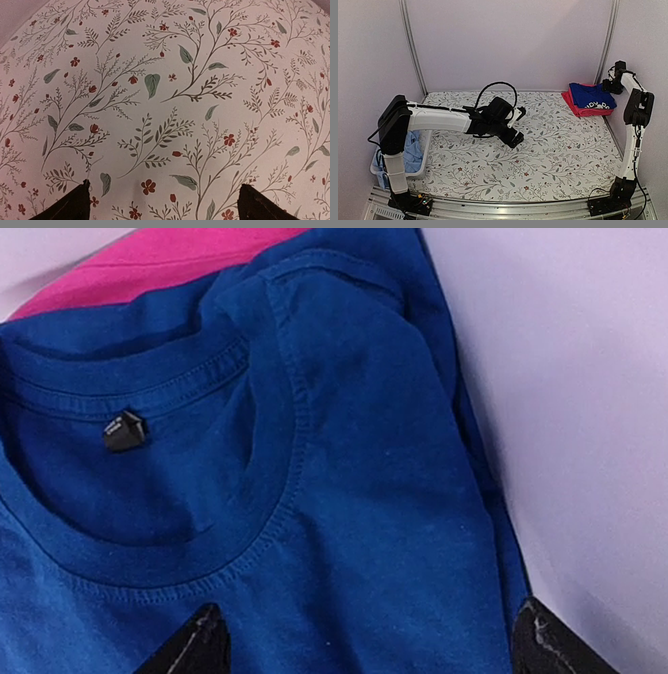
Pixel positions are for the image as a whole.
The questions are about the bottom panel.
Prompt: Point the gripper at the red-pink garment @ (185, 257): going by the camera picture, up or down? Use a full sentence.
Response: For the fingers to point right at the red-pink garment @ (185, 257), the wrist-cam view says move up.

Prompt: How far from the camera would you say the red-pink garment @ (185, 257) is? Use a full sentence.
Response: From the lens, the red-pink garment @ (185, 257) is about 7.8 inches away.

Prompt: Which side of the fingers is the red-pink garment @ (185, 257) on, and how far over? Use a full sentence.
Response: Taken left-right from the claw, the red-pink garment @ (185, 257) is located 3.3 inches to the left.

Prompt: How far does the hand need to go straight ahead to be even with the royal-blue shirt @ (266, 514)? Use a full sentence.
Response: The approach depth from the fingertips to the royal-blue shirt @ (266, 514) is about 2.5 inches.

Prompt: Is the royal-blue shirt @ (266, 514) on the left or right of the gripper as seen in the photo? Use a full sentence.
Response: Compared with the jaws, the royal-blue shirt @ (266, 514) is off to the left.

